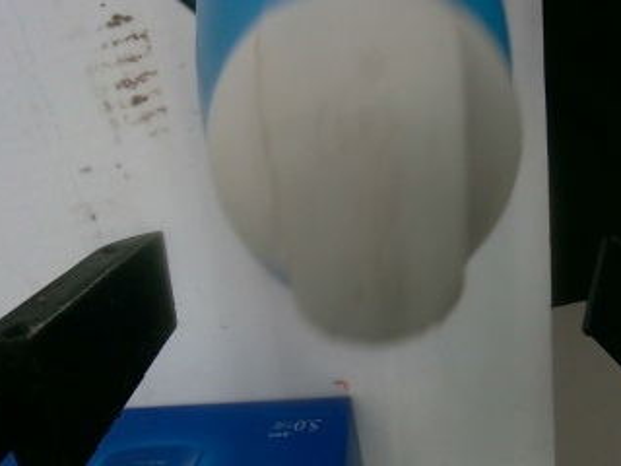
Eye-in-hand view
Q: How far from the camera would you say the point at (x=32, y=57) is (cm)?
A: Approx. 27.0 cm
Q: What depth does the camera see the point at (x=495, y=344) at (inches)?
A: Approx. 11.0 in
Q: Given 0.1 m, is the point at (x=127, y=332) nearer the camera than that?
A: Yes
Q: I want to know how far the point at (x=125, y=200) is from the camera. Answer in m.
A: Approx. 0.288 m
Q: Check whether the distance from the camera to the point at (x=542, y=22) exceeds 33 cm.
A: No
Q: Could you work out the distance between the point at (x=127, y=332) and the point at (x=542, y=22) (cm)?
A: Approx. 25.5 cm
